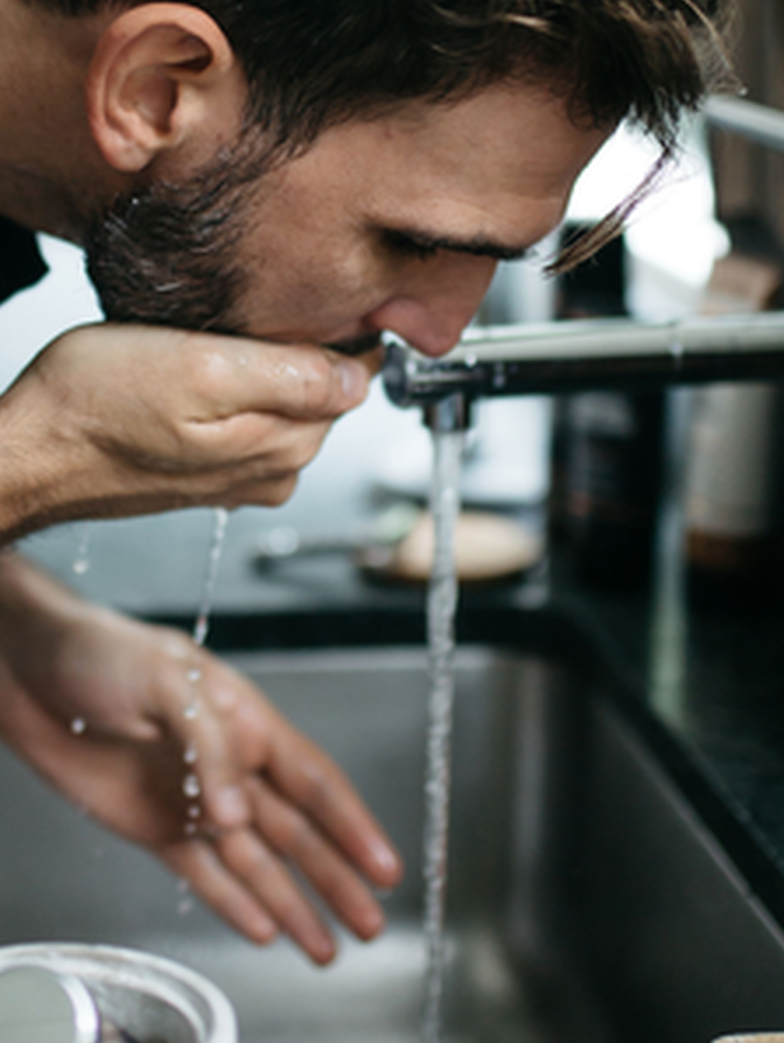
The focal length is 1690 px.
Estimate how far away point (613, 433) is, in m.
1.129
